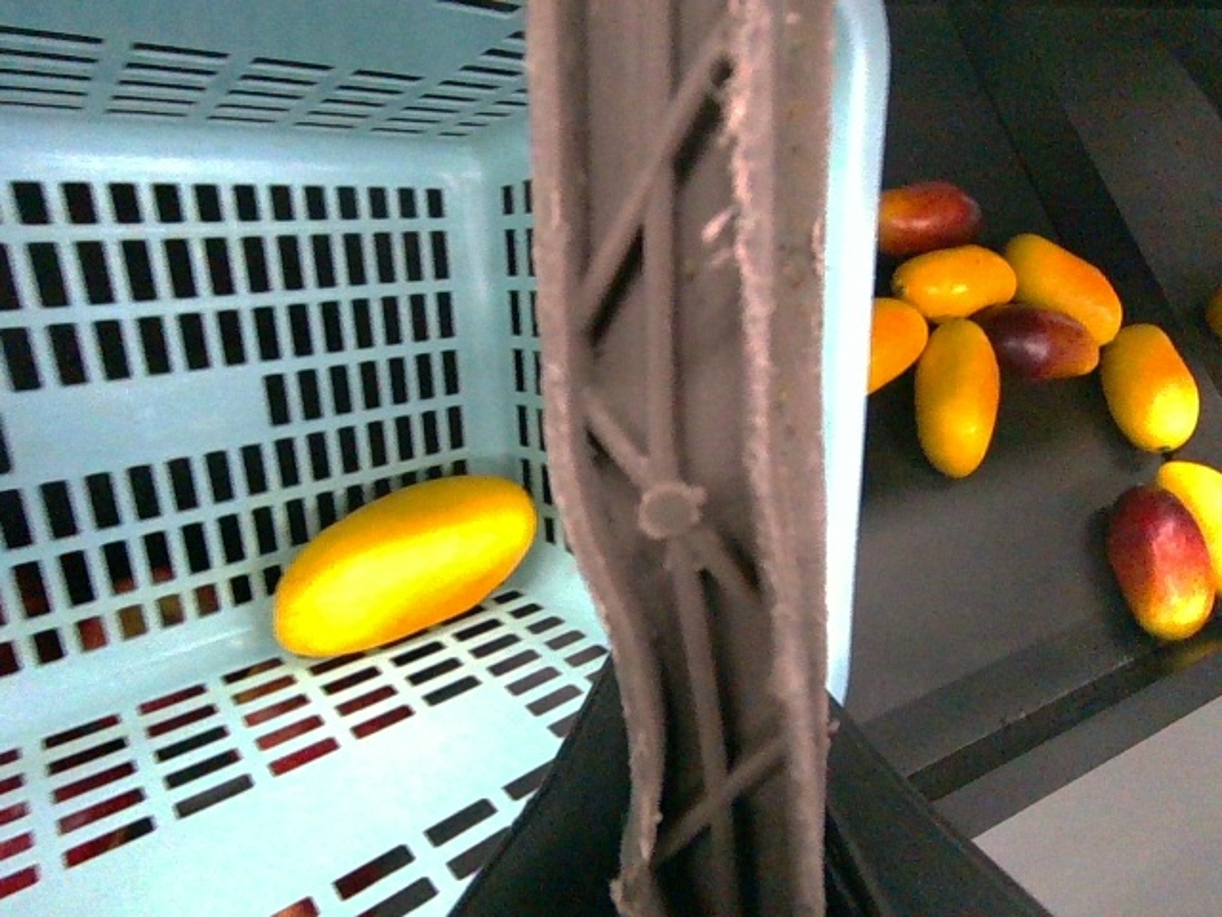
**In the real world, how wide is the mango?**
Roughly 0.058 m

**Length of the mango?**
Roughly 0.114 m

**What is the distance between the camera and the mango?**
Roughly 0.303 m

